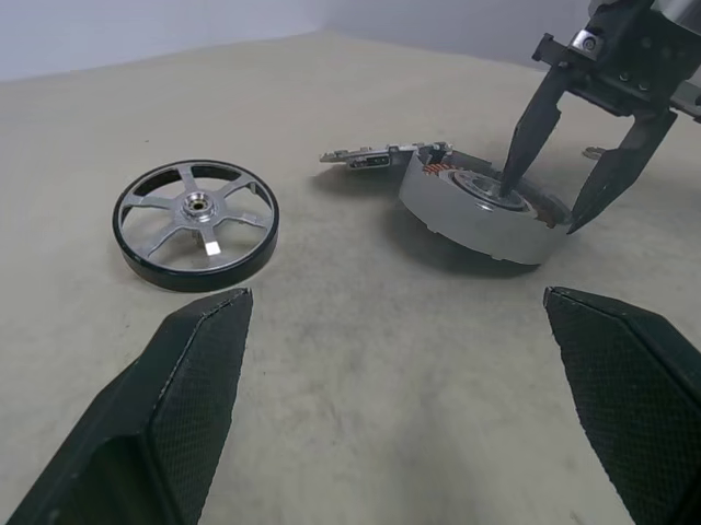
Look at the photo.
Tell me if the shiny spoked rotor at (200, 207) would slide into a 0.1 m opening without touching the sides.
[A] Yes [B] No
A
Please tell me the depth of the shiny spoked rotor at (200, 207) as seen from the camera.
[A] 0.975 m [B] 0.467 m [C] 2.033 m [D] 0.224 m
D
